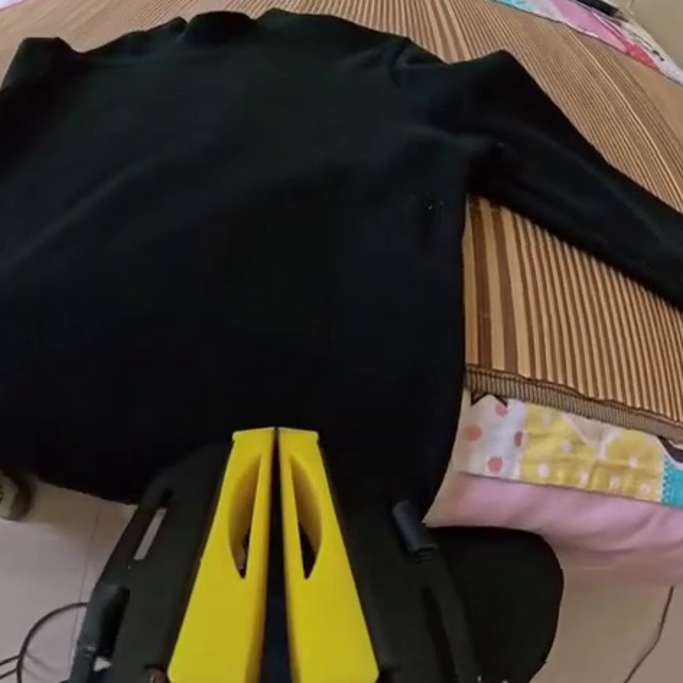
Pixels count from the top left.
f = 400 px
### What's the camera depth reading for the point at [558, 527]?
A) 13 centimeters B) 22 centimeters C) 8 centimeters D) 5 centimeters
B) 22 centimeters

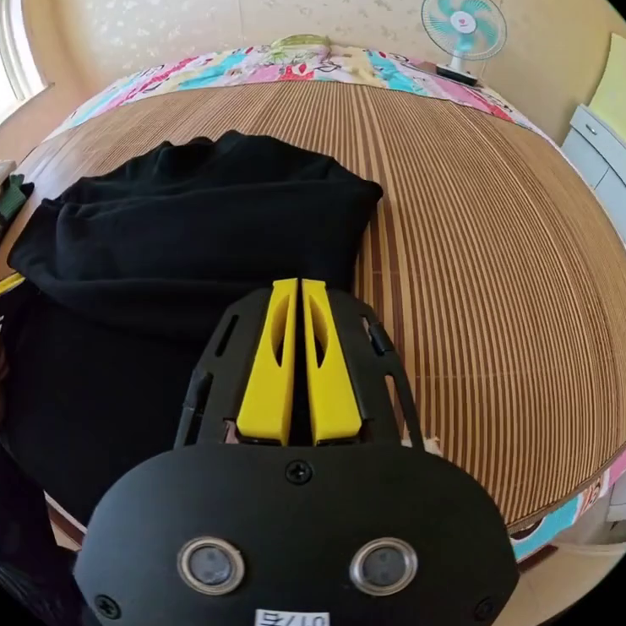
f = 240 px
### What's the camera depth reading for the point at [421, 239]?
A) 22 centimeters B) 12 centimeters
A) 22 centimeters

